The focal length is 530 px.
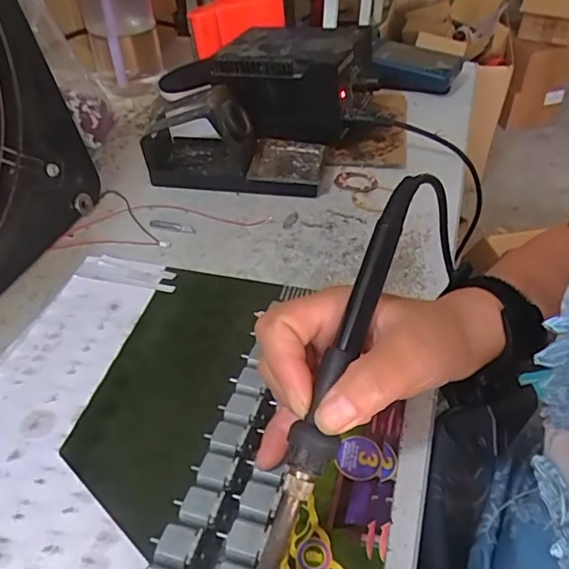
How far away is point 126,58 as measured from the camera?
2.224 ft

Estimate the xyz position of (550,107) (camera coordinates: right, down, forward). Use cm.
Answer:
(102.1, -68.0, 205.0)

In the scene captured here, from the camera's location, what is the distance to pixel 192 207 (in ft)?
1.587

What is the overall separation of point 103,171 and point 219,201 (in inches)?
5.26

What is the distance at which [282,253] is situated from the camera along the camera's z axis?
1.415ft

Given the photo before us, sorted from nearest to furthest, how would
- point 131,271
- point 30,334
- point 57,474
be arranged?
point 57,474 → point 30,334 → point 131,271

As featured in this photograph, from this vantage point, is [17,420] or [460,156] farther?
[460,156]

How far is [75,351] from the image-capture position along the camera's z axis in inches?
13.92

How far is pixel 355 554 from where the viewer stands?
259 mm

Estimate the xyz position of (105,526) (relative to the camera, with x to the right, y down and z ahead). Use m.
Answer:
(-0.091, 0.122, 0.270)

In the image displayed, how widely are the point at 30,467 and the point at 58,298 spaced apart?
13.6 cm

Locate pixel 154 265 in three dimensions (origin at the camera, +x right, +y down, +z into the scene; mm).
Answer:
(-102, -15, 420)

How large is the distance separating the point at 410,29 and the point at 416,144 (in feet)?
4.458

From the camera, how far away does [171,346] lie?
1.169 feet

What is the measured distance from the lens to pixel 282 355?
239mm

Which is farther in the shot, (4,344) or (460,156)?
(460,156)

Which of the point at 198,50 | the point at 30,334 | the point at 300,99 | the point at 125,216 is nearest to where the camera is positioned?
the point at 30,334

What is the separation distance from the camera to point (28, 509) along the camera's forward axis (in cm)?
27.6

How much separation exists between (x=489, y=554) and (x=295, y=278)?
0.239m

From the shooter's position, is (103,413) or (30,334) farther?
(30,334)

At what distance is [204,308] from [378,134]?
290 mm

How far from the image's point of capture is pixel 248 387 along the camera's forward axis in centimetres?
31.5

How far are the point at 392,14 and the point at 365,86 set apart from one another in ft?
5.459
